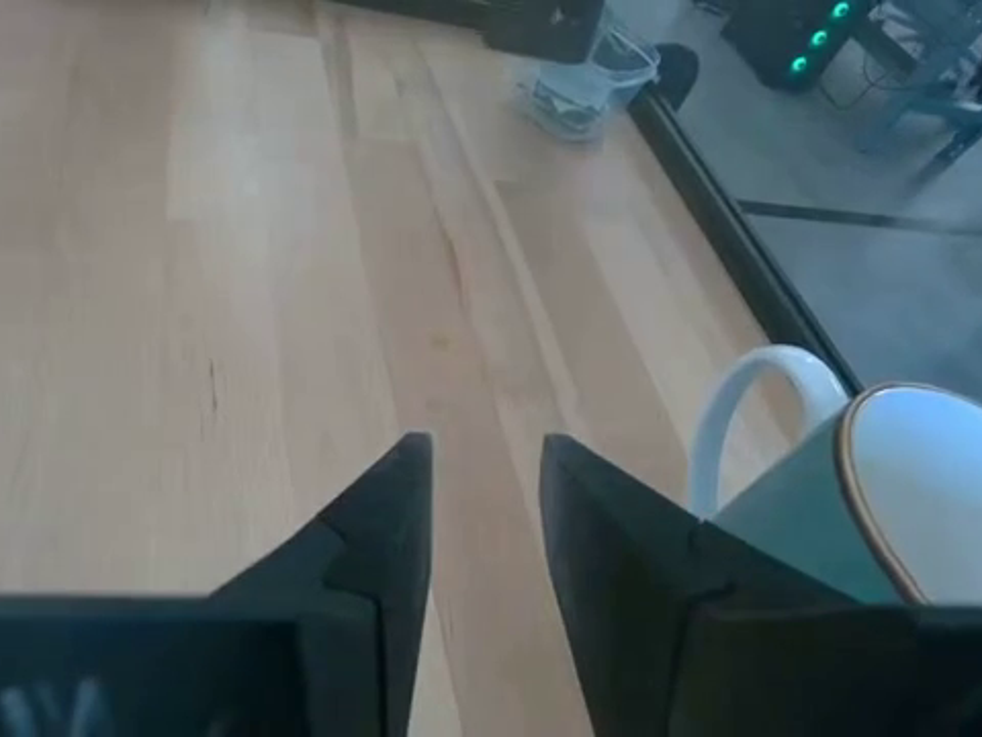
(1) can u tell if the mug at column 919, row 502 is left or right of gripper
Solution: right
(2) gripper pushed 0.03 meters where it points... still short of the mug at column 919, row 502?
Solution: yes
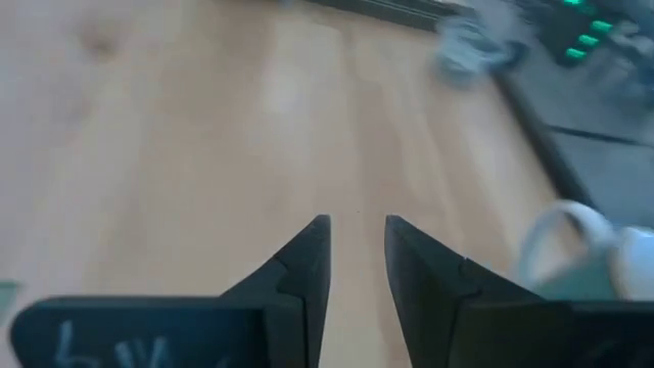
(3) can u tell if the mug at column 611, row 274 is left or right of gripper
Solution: right
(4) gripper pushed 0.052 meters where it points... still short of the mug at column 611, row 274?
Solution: no
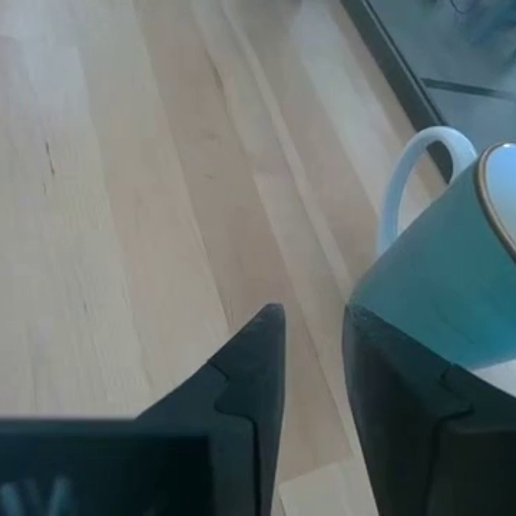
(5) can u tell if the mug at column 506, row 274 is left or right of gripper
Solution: right
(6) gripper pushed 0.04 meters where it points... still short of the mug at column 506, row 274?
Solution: yes
